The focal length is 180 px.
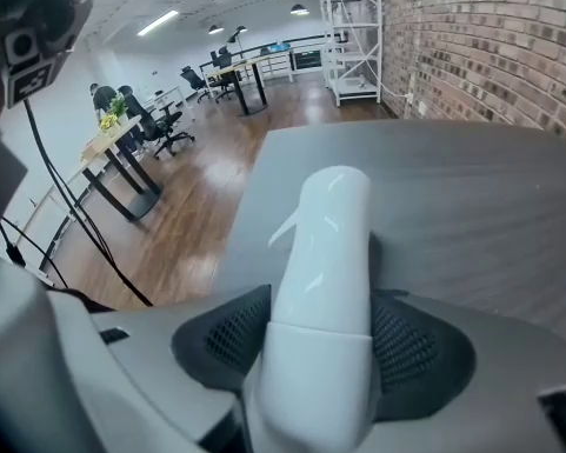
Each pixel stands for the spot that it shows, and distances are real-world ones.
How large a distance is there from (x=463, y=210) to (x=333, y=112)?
219.7 centimetres

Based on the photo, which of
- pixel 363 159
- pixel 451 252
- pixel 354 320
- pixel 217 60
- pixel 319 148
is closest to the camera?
pixel 354 320

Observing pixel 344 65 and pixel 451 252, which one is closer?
pixel 451 252

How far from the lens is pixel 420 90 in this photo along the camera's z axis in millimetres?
815

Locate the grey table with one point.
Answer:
[495, 210]

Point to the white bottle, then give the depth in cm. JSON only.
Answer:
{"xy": [323, 254], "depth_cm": 9.7}

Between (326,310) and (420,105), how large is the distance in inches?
62.52

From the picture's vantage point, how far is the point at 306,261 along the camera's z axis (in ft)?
0.327

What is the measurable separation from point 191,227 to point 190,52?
513.5cm

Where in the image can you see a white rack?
(350, 13)

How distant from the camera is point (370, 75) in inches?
66.37

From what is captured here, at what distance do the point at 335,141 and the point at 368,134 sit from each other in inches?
2.09

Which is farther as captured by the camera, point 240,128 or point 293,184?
point 240,128

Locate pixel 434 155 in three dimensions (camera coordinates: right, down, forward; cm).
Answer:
(19.1, -8.6, 16.1)

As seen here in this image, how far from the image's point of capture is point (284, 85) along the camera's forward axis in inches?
116.79

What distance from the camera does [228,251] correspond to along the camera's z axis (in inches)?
7.10

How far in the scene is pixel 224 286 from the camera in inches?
6.34

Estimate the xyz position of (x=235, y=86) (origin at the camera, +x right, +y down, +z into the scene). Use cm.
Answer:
(-77.6, -197.2, 210.3)

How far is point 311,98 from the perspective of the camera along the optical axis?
2.215 meters

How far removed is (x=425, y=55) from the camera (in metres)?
0.604
